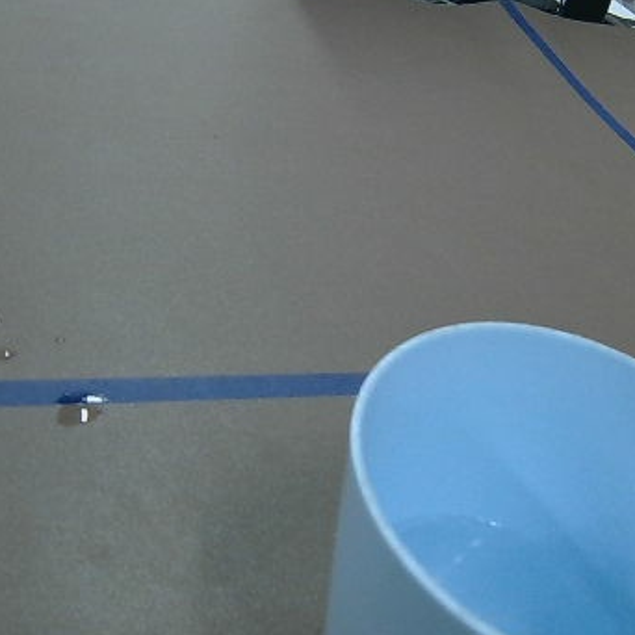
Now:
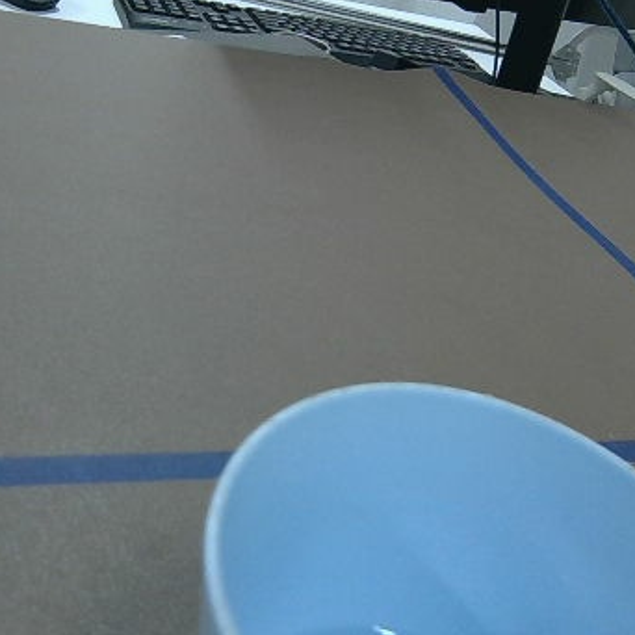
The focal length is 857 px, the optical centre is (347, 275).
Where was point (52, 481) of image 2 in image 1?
[182, 398]
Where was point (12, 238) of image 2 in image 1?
[123, 183]
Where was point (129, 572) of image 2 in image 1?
[252, 474]
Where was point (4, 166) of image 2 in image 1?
[108, 115]
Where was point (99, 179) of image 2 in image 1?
[193, 125]
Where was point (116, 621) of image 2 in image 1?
[245, 512]
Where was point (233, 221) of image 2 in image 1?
[316, 163]
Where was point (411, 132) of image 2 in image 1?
[479, 69]
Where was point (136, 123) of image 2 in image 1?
[221, 69]
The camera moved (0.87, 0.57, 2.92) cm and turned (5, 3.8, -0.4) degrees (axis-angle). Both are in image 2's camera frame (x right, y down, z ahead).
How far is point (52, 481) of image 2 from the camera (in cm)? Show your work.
In image 1: (182, 398)
Lens distortion: small
Without the rotation = (182, 398) rotated by (-5, -3.8, 0.4) degrees = (118, 477)
Parallax in x = 118 − 52 = 66 px
Pixels from centre = 118 − 347 = -229 px
Depth = (focal length × move right − pixels from centre × move ahead) ÷ parallax = (857 × 0.87 − (-229) × 2.92) ÷ 66 = (745.59 − (-668.68)) ÷ 66 = 1414.27 ÷ 66 = 21.4 cm
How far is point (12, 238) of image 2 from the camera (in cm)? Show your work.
In image 1: (123, 183)
Lens distortion: small
Without the rotation = (123, 183) rotated by (-5, -3.8, 0.4) degrees = (63, 255)
Parallax in x = 63 − 12 = 51 px
Pixels from centre = 63 − 347 = -284 px
Depth = (focal length × move right − pixels from centre × move ahead) ÷ parallax = (857 × 0.87 − (-284) × 2.92) ÷ 51 = (745.59 − (-829.28)) ÷ 51 = 1574.87 ÷ 51 = 30.9 cm
